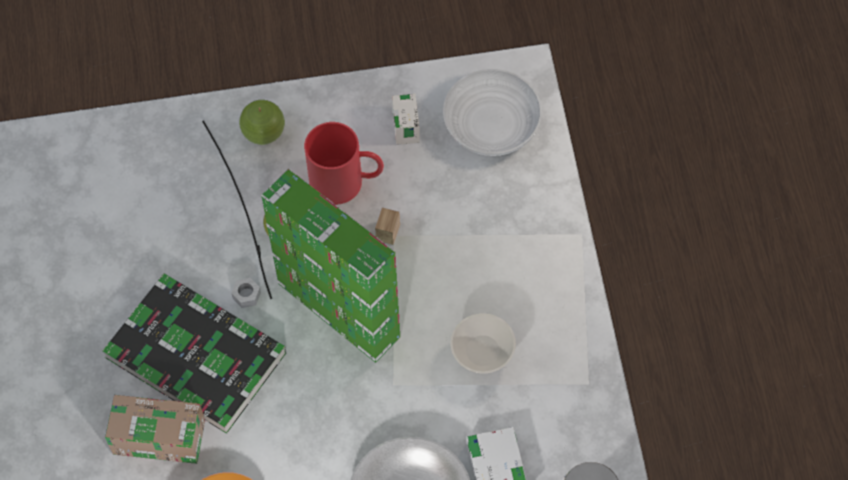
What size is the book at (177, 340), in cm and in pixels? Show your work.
Physical size ≈ 23.4 cm
Endpoints: (132, 312), (257, 391)
Size in the image = sqrt((257 - 132)^2 + (391 - 312)^2) = 148 px
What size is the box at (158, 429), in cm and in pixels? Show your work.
Physical size ≈ 13.6 cm
Endpoints: (108, 424), (202, 434)
Size in the image = sqrt((202 - 108)^2 + (434 - 424)^2) = 95 px
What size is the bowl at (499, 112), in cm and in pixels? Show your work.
Physical size ≈ 15.7 cm
Endpoints: (443, 112), (541, 112)
Size in the image = 541 - 443 = 98 px
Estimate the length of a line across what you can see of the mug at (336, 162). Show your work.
Physical size ≈ 11.8 cm
Endpoints: (308, 134), (360, 186)
Size in the image = sqrt((360 - 308)^2 + (186 - 134)^2) = 74 px
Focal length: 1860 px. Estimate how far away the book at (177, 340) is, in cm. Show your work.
Depth = focal length * physical size / size in the image = 1860 * 23.4 / 148 = 294.1 cm
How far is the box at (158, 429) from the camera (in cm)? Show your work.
Depth = focal length * physical size / size in the image = 1860 * 13.6 / 95 = 266.3 cm
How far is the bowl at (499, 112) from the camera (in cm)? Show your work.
Depth = focal length * physical size / size in the image = 1860 * 15.7 / 98 = 298.0 cm
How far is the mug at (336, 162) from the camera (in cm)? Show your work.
Depth = focal length * physical size / size in the image = 1860 * 11.8 / 74 = 296.6 cm
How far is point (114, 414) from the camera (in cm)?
270.3
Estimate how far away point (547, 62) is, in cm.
305.3
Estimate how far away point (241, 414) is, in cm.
277.6
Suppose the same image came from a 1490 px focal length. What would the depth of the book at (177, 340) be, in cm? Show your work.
Depth = focal length * physical size / size in the image = 1490 * 23.4 / 148 = 235.6 cm
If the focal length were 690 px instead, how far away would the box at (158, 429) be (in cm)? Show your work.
Depth = focal length * physical size / size in the image = 690 * 13.6 / 95 = 98.8 cm
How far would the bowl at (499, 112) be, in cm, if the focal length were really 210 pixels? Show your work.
Depth = focal length * physical size / size in the image = 210 * 15.7 / 98 = 33.6 cm
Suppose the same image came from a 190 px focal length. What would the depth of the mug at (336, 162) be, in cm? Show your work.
Depth = focal length * physical size / size in the image = 190 * 11.8 / 74 = 30.3 cm
